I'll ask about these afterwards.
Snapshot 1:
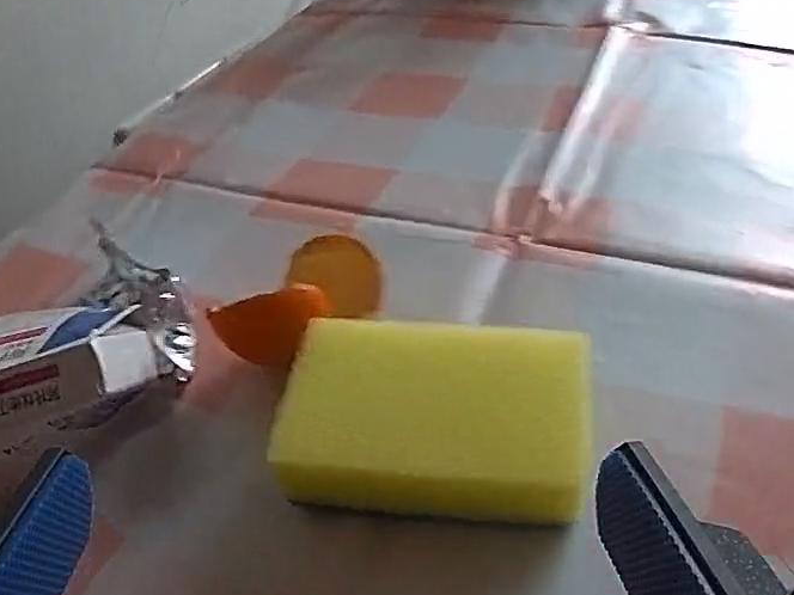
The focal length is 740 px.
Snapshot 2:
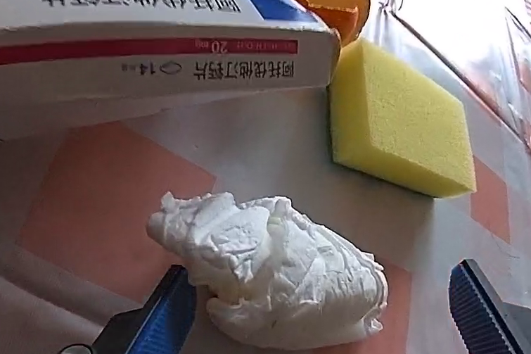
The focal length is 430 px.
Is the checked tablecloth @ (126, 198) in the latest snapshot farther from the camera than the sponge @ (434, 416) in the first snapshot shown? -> No.
